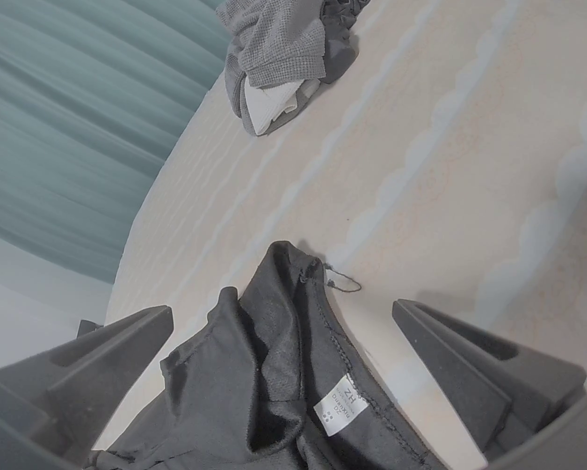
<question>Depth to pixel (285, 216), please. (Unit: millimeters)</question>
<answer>The camera is 204 millimeters from pixel (285, 216).</answer>
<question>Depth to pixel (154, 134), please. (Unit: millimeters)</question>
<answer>The camera is 1312 millimeters from pixel (154, 134).</answer>
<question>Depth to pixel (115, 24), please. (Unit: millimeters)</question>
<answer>The camera is 783 millimeters from pixel (115, 24).</answer>
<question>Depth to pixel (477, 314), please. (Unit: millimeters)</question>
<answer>The camera is 87 millimeters from pixel (477, 314).</answer>
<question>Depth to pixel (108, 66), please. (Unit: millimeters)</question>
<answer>The camera is 929 millimeters from pixel (108, 66).</answer>
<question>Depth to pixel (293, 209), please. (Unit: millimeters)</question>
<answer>The camera is 198 millimeters from pixel (293, 209).</answer>
